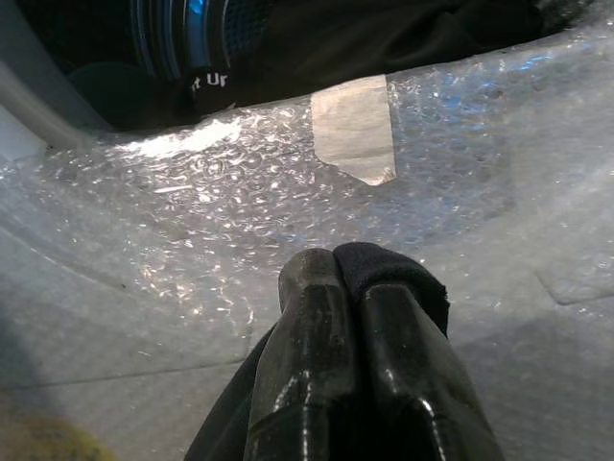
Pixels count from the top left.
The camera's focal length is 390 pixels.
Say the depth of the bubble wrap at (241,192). About 178mm.
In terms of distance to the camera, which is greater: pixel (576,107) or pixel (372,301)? Pixel (576,107).
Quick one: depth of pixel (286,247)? About 177mm.
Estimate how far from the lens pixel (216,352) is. About 186mm.
